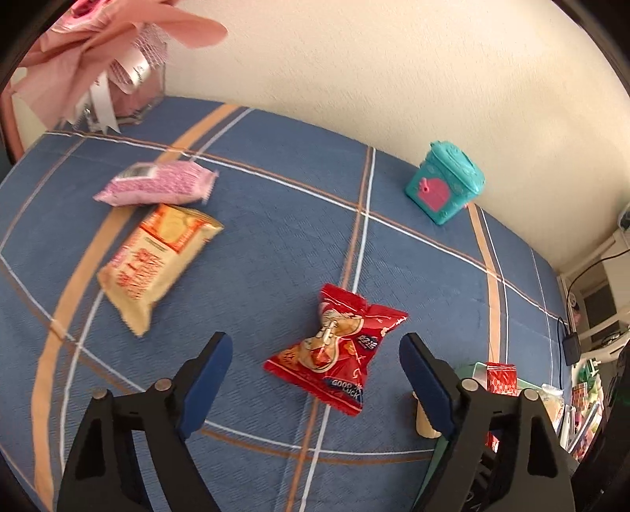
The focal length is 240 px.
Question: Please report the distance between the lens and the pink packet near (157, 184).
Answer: 151 mm

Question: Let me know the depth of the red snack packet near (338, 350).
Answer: 135 mm

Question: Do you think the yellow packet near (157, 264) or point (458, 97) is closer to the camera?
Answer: the yellow packet near (157, 264)

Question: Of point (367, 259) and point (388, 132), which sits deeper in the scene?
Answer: point (388, 132)

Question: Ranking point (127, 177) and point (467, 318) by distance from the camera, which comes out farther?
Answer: point (467, 318)

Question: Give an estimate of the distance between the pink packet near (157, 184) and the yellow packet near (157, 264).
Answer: 67 mm

